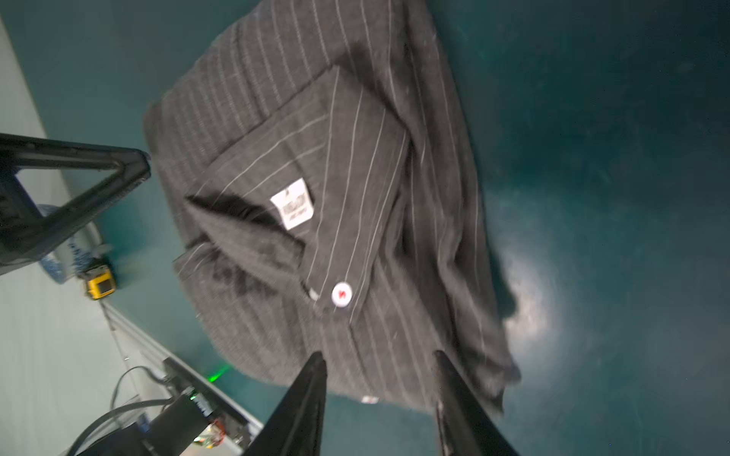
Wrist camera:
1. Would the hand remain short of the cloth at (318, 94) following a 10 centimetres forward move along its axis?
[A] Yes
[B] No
B
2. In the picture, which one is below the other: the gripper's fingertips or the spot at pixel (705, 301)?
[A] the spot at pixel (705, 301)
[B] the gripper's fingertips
B
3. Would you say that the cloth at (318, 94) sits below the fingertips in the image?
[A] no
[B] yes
A
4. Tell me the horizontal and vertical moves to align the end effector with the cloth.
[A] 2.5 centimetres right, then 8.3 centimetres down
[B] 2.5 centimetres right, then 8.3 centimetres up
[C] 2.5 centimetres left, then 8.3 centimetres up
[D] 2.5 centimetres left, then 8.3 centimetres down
C
